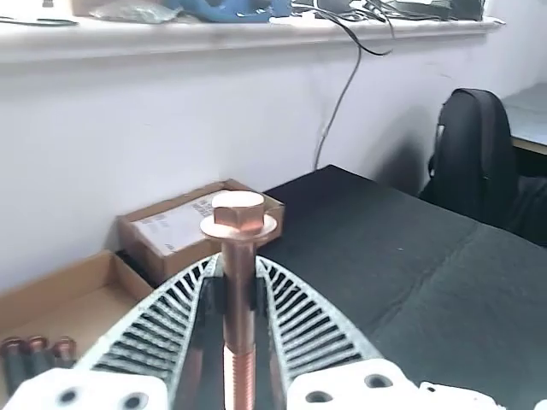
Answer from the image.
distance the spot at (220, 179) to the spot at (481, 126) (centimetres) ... 62.5
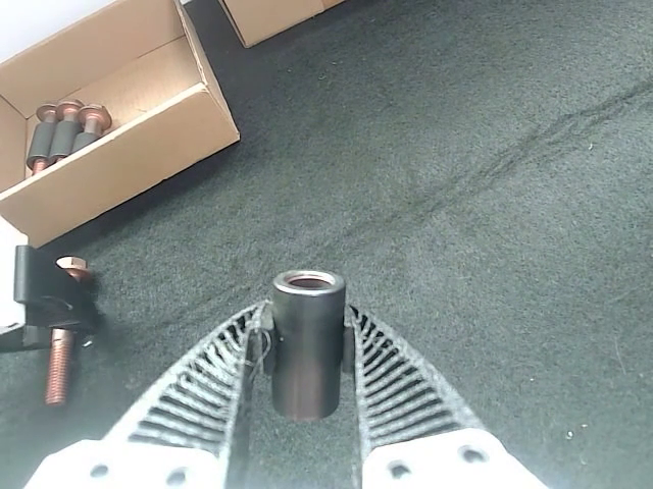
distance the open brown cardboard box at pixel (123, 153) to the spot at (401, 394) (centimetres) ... 21.9
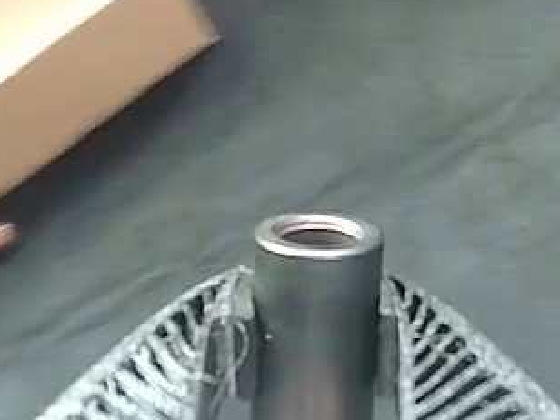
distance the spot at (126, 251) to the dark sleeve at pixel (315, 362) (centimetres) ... 15.0
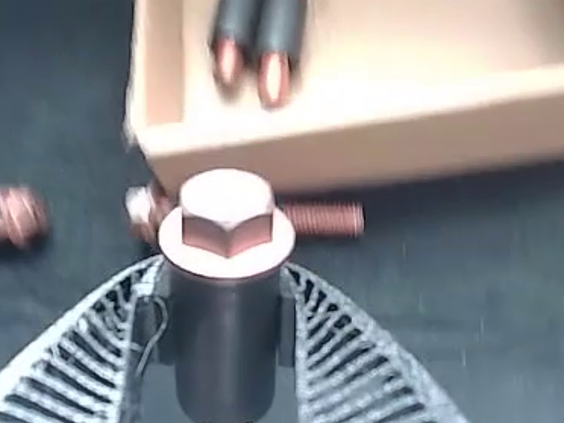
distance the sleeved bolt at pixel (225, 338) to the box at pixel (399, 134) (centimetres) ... 10.8
